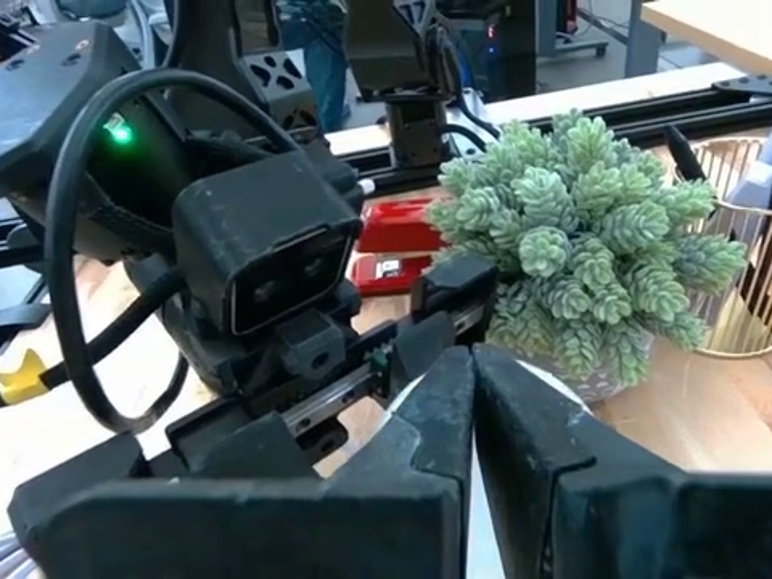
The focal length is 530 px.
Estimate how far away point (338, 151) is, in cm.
60.1
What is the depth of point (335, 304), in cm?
18.5
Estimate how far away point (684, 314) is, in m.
0.22
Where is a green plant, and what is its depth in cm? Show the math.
Position in the image: (563, 208)
Edges: (441, 173), (691, 309)
Span in pixels = √((691 − 441)² + (309 − 173)²) = 285 px
Actual span ≈ 12.9 cm
Depth = focal length × actual span ÷ span in pixels = 530 × 12.9 ÷ 285 = 24.0 cm
